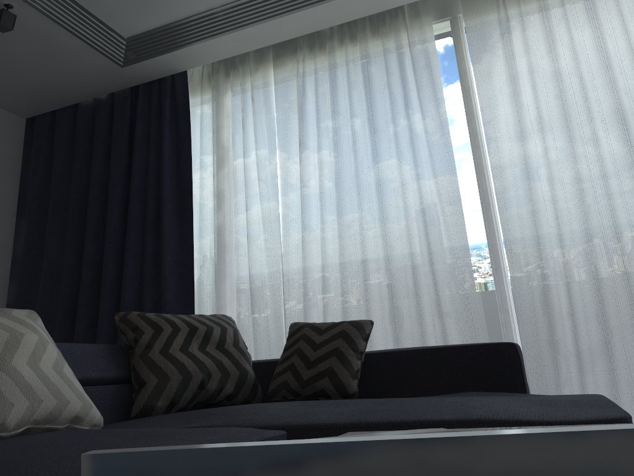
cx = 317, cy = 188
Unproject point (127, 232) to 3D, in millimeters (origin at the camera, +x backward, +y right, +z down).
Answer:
(-3710, -1287, 295)

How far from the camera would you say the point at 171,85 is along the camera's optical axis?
4011 mm

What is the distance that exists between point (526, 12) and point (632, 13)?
54 centimetres

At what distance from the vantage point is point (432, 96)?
326 centimetres

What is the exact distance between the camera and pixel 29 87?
4005 mm

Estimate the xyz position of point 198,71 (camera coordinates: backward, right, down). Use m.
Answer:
(-4.05, -0.88, -0.87)

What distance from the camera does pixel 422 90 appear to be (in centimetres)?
329

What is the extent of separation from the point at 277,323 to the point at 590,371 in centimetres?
166

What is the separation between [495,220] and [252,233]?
4.77 ft

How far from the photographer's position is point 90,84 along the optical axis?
13.2 ft

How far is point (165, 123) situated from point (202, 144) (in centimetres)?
32

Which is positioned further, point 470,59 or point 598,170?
point 470,59

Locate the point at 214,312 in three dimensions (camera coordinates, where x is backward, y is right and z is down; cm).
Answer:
(-346, -65, 78)

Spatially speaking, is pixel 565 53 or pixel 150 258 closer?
pixel 565 53

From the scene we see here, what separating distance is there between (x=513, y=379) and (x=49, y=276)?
10.6 feet

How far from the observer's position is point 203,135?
383cm

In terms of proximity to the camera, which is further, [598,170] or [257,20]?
[257,20]

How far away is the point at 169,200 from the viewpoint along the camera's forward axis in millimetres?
3699

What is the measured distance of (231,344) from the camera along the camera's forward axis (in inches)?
94.9

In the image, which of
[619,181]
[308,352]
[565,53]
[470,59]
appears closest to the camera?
[308,352]

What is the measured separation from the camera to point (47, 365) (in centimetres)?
158

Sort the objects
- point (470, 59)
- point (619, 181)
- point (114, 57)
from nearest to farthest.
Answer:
point (619, 181)
point (470, 59)
point (114, 57)

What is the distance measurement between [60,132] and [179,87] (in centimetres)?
109
